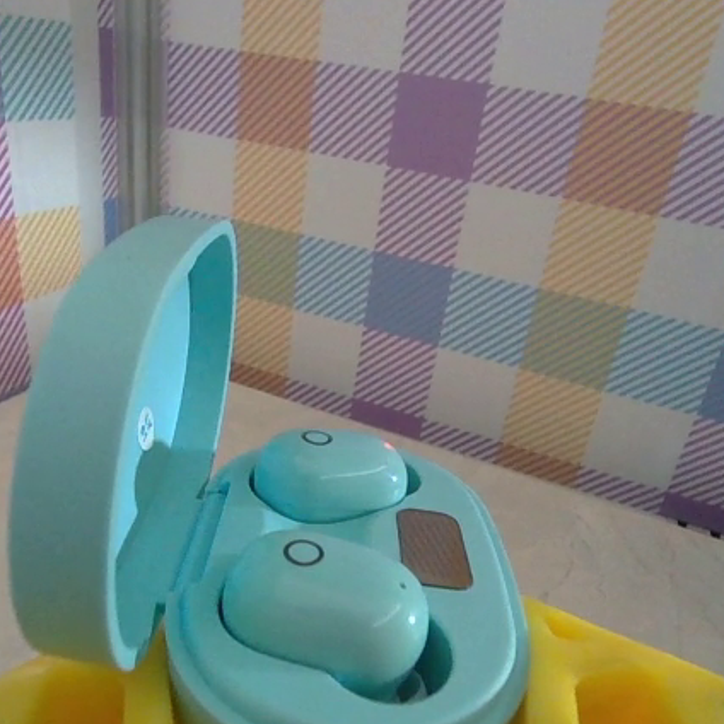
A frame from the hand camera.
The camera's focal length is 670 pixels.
Q1. Measured horizontally, which side edge of the photo is a longer distance from the light-blue charging case at <151, 514>: right or left? Format: JSON
A1. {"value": "right"}

Q2. Numbering them 1 and 2 from the left in this photo, which gets number 1, the earbud at <309, 600> or the lid at <127, 391>? Format: JSON
A2. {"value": "the lid"}

Q3. From the camera's view, would pushing the earbud at <309, 600> on its right side make it slide toward the lid at <127, 391>? Format: JSON
A3. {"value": "yes"}

